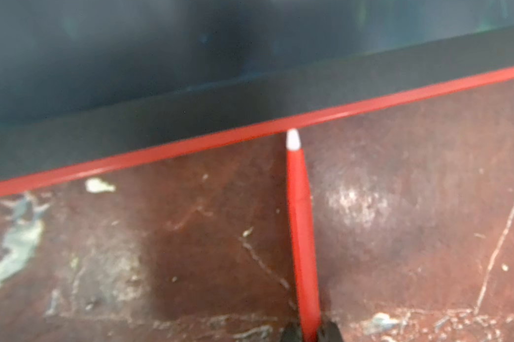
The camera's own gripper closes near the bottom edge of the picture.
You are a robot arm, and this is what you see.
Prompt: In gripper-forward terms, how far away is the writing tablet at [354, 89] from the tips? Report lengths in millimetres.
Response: Approx. 11 mm.

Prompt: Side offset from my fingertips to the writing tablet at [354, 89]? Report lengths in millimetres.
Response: Right 10 mm.

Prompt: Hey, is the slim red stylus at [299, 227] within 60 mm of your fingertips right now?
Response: Yes.

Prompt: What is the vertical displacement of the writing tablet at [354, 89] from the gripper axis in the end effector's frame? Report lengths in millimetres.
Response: Up 66 mm.

